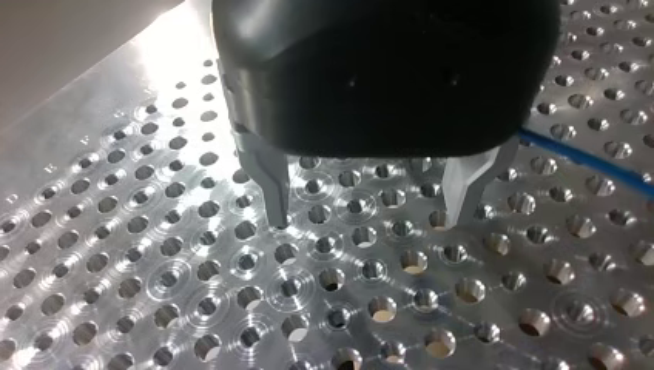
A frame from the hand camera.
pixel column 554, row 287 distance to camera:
15 centimeters
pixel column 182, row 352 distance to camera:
15 centimeters
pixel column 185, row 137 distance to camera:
21 centimeters
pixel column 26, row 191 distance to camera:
21 centimeters
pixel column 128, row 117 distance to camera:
23 centimeters
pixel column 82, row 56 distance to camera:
27 centimeters
